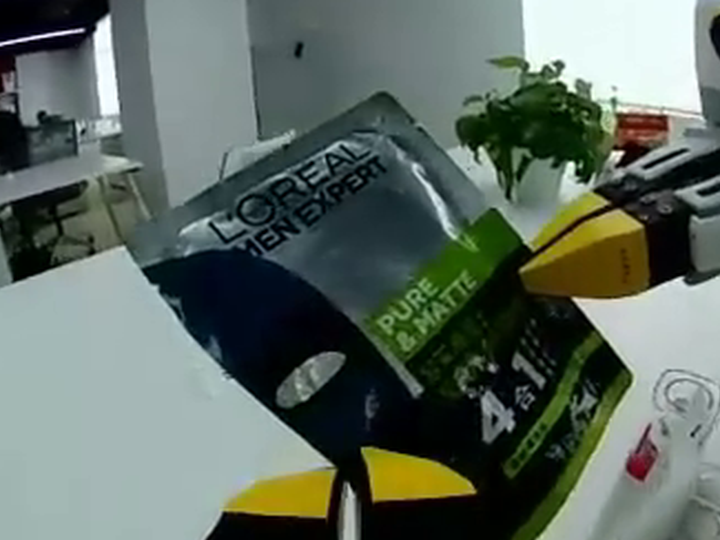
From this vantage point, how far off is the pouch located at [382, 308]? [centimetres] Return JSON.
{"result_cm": 14.0}

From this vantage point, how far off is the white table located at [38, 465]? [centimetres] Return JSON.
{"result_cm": 35.2}

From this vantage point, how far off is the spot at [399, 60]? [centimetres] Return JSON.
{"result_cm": 271.3}

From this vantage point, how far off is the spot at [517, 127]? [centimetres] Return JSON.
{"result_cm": 94.3}

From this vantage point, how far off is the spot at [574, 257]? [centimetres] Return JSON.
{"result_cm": 15.0}

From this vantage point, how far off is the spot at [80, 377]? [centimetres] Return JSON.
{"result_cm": 49.5}

